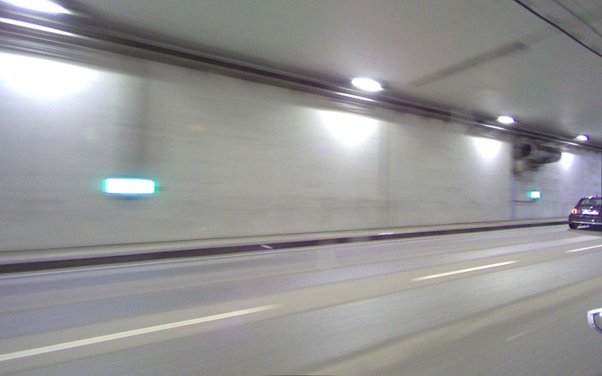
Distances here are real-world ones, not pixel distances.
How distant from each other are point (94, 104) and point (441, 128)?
1246 cm

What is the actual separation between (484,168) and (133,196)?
49.5ft

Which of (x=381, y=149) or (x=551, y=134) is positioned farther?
(x=551, y=134)

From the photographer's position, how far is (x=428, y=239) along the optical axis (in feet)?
29.8

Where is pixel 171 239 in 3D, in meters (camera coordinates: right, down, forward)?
(-3.14, 1.13, 7.38)

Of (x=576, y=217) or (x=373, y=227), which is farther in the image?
(x=576, y=217)

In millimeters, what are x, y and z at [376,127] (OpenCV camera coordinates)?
(2688, -2222, 11412)

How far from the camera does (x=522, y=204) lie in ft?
55.6

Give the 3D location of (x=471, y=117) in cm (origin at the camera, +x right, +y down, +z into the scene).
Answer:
(789, -328, 1453)

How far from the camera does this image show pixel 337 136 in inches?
414

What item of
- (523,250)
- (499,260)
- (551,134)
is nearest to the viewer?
(499,260)

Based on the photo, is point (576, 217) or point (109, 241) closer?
point (109, 241)

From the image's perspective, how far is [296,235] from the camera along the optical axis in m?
8.35

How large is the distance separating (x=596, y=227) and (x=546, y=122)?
6026mm

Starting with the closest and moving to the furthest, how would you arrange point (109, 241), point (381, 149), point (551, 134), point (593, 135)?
1. point (109, 241)
2. point (381, 149)
3. point (551, 134)
4. point (593, 135)

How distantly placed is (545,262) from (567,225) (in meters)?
9.69

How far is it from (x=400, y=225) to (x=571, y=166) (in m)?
16.9

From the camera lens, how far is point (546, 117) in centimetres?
1538

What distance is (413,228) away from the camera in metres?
10.6

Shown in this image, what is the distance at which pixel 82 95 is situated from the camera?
6924 mm

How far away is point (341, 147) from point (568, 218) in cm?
1074

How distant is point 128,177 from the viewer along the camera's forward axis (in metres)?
7.34

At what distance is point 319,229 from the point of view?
951cm
